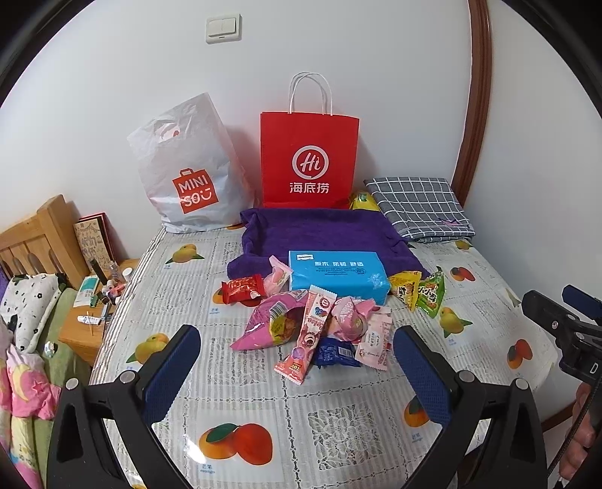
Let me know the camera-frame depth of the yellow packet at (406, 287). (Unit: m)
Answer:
Seen from the camera, the yellow packet at (406, 287) lies at a depth of 0.358 m.
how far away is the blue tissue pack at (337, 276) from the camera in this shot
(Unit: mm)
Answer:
The blue tissue pack at (337, 276) is at a depth of 340 mm.
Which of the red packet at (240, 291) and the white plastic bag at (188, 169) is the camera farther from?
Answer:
Depth comparison of the red packet at (240, 291) and the white plastic bag at (188, 169): the farther is the white plastic bag.
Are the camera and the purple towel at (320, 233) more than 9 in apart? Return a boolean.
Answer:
true
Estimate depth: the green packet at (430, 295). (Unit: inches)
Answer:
The camera sees the green packet at (430, 295) at a depth of 14.0 in.
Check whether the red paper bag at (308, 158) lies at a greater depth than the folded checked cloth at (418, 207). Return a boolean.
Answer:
false
